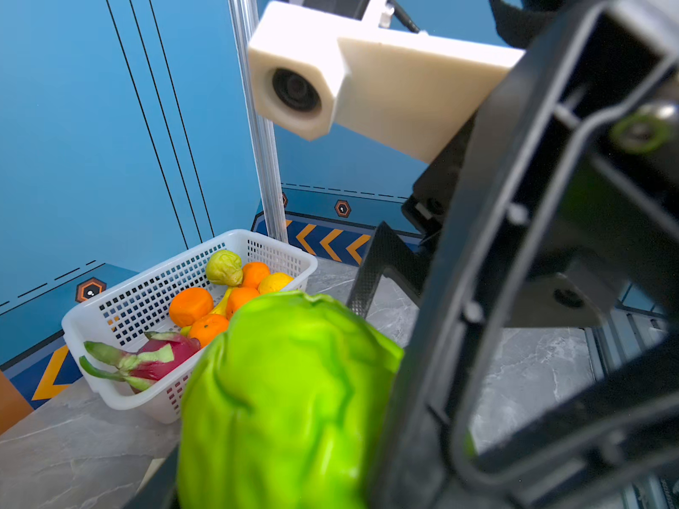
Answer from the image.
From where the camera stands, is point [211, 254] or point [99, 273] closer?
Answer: Point [99, 273], by the look of it.
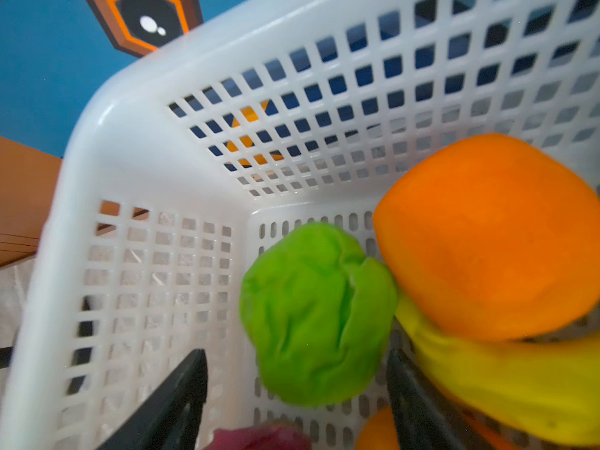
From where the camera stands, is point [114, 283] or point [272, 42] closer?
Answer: Point [272, 42], by the look of it.
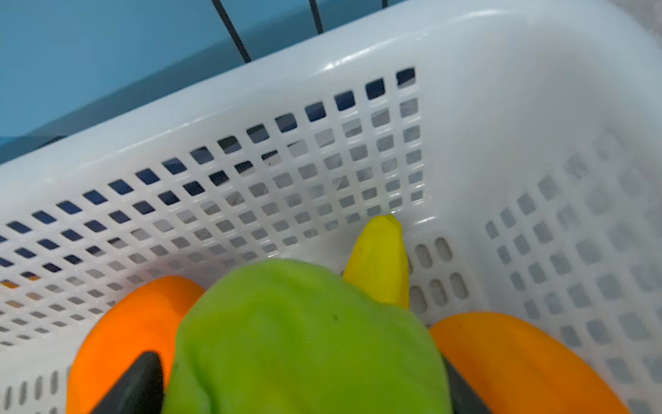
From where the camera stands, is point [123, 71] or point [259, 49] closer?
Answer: Point [123, 71], by the look of it.
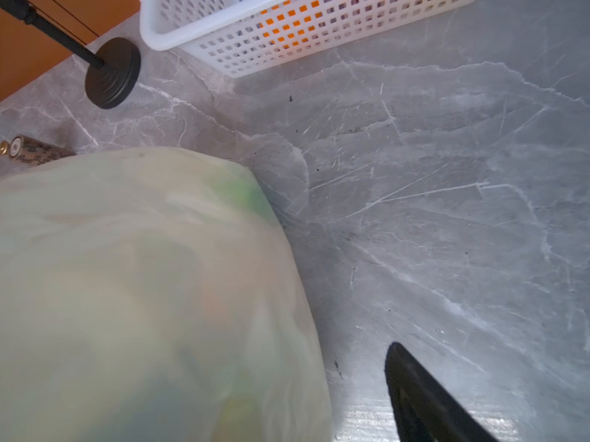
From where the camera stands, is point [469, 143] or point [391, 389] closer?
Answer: Point [391, 389], by the look of it.
